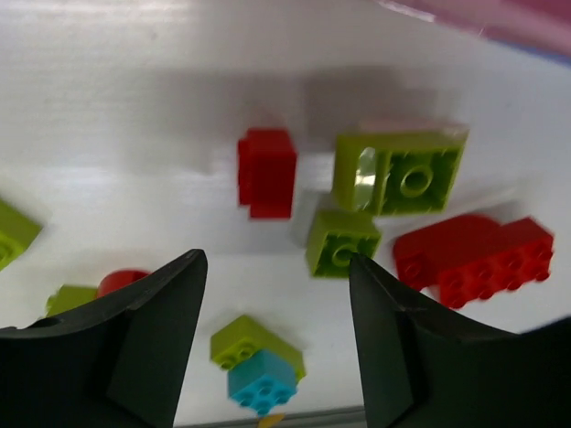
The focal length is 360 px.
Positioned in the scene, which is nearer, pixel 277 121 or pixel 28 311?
pixel 277 121

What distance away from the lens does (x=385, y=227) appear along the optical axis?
21.2cm

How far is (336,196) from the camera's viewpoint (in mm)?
166

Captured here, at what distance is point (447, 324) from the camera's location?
74 millimetres

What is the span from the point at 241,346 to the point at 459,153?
0.17m

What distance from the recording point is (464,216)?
213 mm

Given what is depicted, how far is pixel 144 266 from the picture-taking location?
0.20 meters

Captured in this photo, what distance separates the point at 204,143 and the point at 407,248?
126 mm

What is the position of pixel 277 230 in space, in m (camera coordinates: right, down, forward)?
(-0.004, 0.009, 0.202)

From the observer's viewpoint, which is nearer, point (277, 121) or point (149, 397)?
point (149, 397)

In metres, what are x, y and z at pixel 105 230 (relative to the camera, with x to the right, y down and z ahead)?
(-0.094, 0.009, 0.187)

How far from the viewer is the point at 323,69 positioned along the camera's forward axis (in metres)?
0.16

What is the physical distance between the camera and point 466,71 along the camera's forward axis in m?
0.17

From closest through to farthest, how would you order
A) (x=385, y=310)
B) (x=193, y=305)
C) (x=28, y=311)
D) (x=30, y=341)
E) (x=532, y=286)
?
1. (x=30, y=341)
2. (x=385, y=310)
3. (x=193, y=305)
4. (x=28, y=311)
5. (x=532, y=286)

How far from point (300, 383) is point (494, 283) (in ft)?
0.55

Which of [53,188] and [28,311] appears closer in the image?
[53,188]

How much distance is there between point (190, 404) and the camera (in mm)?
280

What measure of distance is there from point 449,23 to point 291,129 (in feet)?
0.27

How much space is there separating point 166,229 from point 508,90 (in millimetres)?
188

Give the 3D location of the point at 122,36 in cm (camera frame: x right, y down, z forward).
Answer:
(-6.4, -7.0, 14.1)

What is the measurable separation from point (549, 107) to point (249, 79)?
0.15 meters

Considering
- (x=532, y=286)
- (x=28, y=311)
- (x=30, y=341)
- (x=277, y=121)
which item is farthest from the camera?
(x=532, y=286)

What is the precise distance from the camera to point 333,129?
17.4 centimetres
